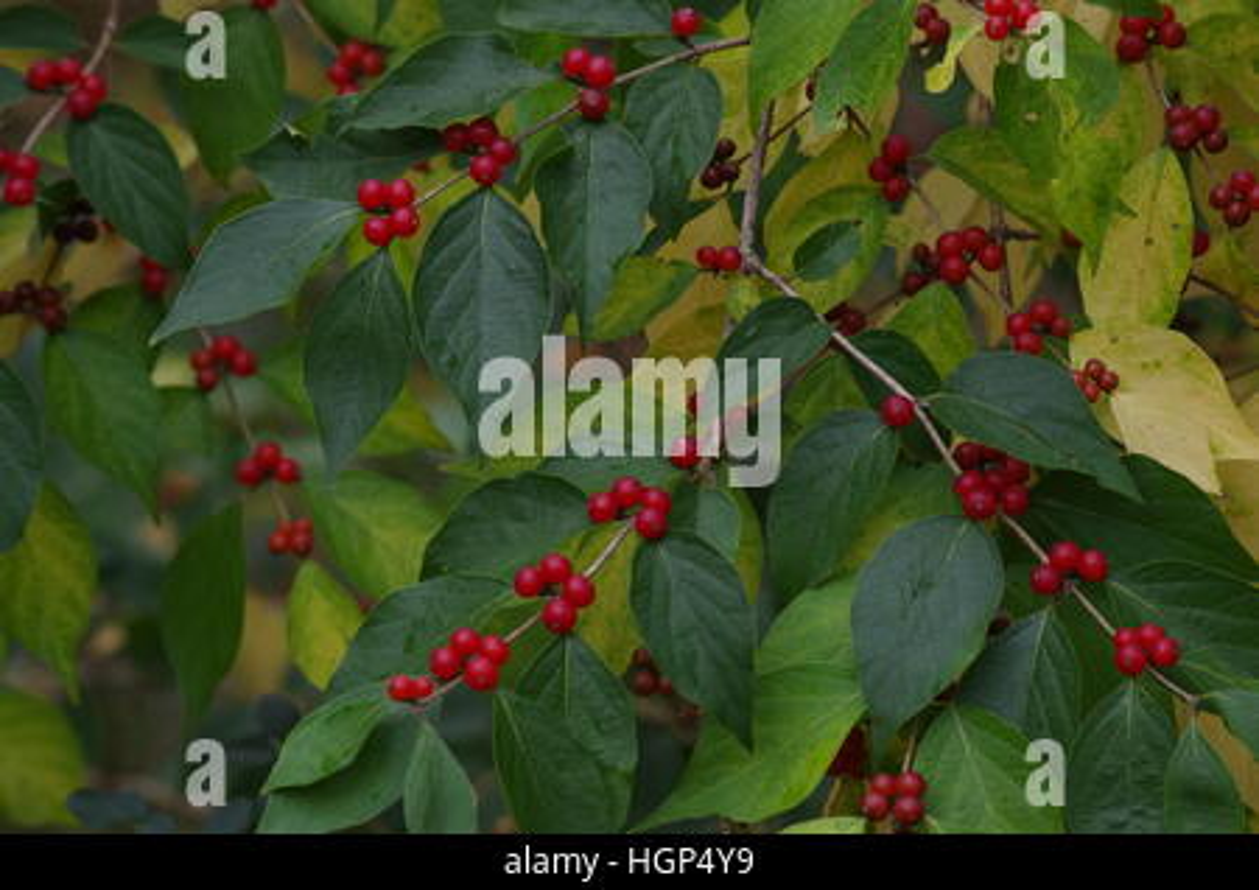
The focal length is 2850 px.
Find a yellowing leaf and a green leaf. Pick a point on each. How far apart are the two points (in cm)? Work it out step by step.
Yellowing leaf: at (1142, 250), depth ~ 68.3 cm
Green leaf: at (781, 720), depth ~ 61.5 cm
Gap across the image ~ 13.9 cm
Depth gap = 68.3 - 61.5 = 6.8 cm
Total distance = sqrt(gap across the image**2 + depth gap**2) = sqrt(13.9**2 + 6.8**2) = 15.5 cm
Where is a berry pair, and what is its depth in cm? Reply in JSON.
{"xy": [633, 499], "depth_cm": 62.0}
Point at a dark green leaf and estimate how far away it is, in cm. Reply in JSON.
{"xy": [205, 605], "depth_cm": 76.7}
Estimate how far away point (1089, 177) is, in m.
0.656
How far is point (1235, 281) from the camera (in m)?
0.714
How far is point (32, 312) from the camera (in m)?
0.766
